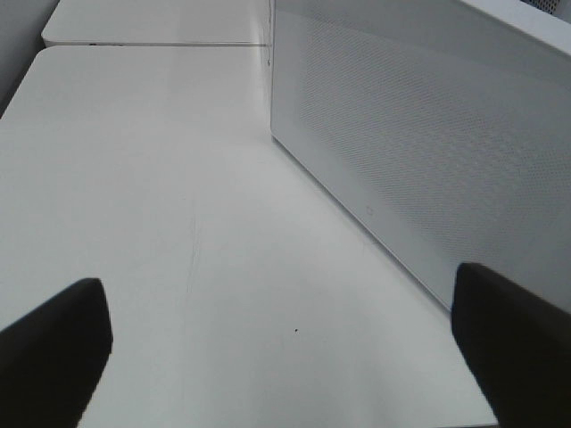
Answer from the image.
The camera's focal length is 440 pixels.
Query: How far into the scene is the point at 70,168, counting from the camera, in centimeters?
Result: 50.2 centimeters
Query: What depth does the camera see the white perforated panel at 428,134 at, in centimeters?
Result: 32.4 centimeters
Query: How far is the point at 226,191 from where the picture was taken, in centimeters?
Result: 48.8 centimeters
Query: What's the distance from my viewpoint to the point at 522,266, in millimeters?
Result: 298 millimeters
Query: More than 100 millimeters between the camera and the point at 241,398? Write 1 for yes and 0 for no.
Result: 1
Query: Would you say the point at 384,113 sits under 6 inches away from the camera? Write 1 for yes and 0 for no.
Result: 0
